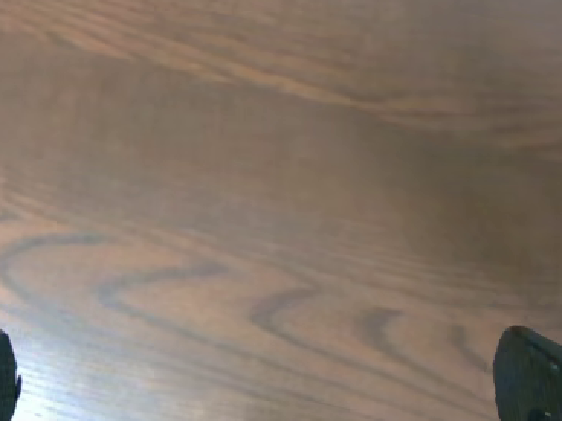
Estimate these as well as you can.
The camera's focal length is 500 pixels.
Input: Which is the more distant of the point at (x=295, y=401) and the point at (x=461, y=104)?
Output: The point at (x=461, y=104)
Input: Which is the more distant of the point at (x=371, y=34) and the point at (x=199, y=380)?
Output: The point at (x=371, y=34)
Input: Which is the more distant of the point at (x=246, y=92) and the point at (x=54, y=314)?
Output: The point at (x=246, y=92)
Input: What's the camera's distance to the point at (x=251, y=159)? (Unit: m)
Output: Around 0.468 metres
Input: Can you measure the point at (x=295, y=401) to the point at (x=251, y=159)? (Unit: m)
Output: Around 0.216 metres
